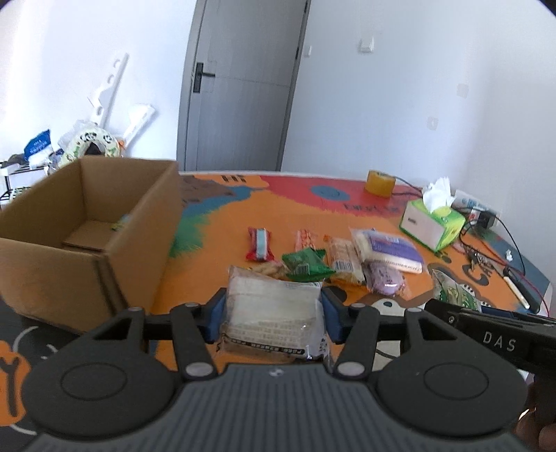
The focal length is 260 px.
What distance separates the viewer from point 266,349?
0.369ft

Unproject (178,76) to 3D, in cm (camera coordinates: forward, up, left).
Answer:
(146.9, 107.5, 67.8)

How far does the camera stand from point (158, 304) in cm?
22.5

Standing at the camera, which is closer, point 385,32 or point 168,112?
point 385,32

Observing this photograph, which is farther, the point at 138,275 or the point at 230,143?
the point at 230,143

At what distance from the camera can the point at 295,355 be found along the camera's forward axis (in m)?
0.11

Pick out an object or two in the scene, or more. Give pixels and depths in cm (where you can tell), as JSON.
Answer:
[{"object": "cardboard box", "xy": [87, 226], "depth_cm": 28.9}, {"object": "loose pile mid-counter", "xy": [345, 260], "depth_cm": 29.9}, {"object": "clear-wrapped white pack", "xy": [271, 313]}, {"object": "pale biscuit pack", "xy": [269, 269]}]

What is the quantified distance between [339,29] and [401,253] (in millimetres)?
1590

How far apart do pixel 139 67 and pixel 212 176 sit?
4.871 feet

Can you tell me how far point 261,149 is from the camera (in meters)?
2.02

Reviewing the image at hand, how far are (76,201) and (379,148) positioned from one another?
1.19 metres

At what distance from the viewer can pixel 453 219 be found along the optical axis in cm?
40.6

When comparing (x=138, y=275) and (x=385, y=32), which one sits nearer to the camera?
(x=138, y=275)

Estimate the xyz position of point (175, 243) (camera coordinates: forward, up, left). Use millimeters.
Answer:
(315, -15, 129)

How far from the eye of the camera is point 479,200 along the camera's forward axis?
65.5cm

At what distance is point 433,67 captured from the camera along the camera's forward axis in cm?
74.2

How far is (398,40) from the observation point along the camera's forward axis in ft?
2.81

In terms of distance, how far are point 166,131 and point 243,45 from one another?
847 millimetres
